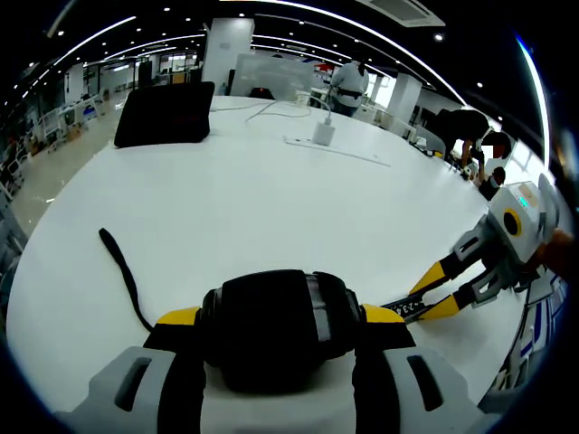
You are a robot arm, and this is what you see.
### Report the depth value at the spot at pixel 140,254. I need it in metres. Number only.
0.154

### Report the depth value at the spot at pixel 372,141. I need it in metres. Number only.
0.629

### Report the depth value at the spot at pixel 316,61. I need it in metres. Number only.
4.781

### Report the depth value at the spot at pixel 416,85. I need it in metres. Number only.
4.066

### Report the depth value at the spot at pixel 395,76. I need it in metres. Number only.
4.314

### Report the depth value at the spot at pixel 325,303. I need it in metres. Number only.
0.073

